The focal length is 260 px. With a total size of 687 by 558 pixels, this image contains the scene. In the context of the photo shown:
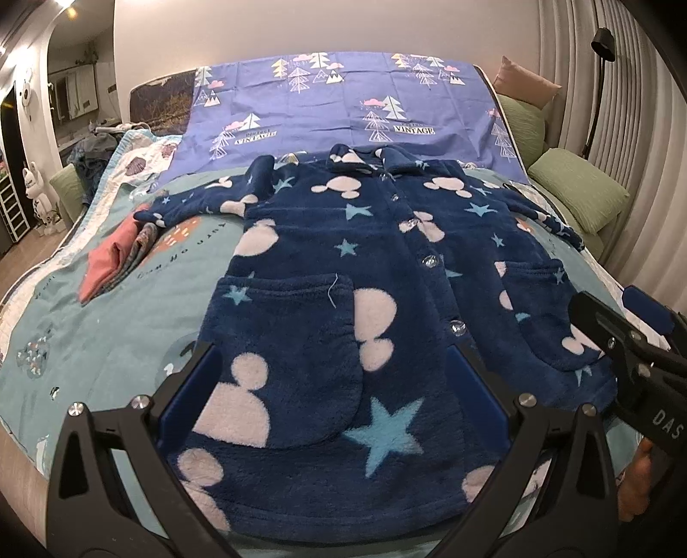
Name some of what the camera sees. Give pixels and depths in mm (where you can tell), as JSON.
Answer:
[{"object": "teal quilt", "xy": [107, 344]}, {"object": "purple tree-print sheet", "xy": [344, 103], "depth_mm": 892}, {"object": "navy fleece robe", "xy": [326, 266], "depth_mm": 259}]

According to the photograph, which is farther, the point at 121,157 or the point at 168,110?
the point at 168,110

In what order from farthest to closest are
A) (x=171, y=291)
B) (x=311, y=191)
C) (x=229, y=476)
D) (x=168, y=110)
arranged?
(x=168, y=110)
(x=311, y=191)
(x=171, y=291)
(x=229, y=476)

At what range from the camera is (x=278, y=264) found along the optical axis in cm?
26.2

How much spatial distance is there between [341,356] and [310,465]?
79 mm

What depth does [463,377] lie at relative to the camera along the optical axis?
8.8 centimetres

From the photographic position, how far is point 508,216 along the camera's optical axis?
13.86 inches

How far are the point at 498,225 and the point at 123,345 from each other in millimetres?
505

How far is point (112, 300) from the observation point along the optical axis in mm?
293

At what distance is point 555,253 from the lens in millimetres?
349

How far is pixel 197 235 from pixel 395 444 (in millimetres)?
365

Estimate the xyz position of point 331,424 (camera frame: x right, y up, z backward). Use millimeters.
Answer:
(-1, -87, -134)

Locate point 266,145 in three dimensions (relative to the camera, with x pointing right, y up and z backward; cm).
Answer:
(-22.5, 42.9, -80.2)

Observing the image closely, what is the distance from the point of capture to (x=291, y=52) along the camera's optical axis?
959mm

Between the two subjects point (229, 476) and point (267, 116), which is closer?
point (229, 476)

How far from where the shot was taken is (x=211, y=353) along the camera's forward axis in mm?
97

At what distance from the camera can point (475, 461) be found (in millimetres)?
112

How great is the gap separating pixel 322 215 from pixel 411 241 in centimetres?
12.3
